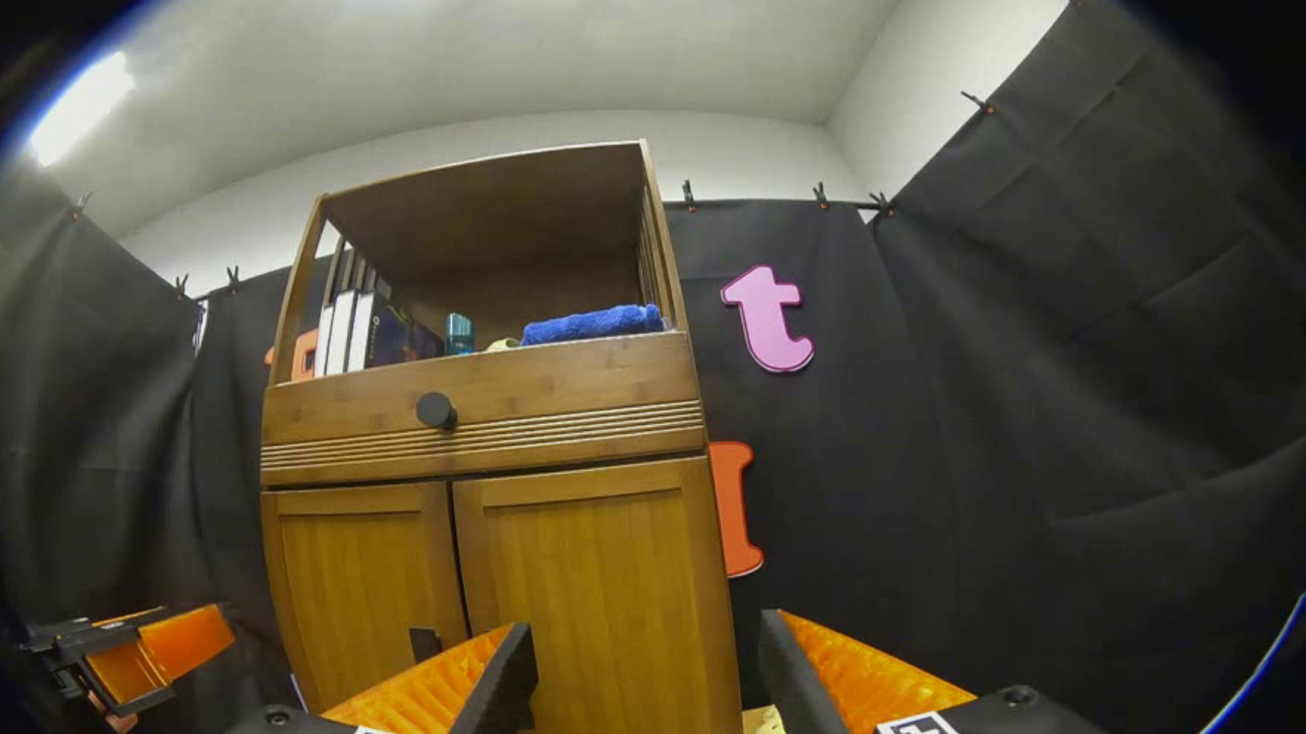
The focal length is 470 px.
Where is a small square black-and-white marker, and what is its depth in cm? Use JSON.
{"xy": [921, 731], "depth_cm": 6.0}
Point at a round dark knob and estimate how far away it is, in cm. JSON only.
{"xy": [435, 406], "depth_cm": 50.0}
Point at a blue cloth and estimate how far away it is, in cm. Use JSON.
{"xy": [625, 318], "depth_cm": 59.0}
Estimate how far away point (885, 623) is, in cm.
82.7
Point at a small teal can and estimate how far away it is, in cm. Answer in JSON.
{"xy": [461, 333], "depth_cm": 90.5}
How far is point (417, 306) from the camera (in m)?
0.99
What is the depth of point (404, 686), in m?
0.10
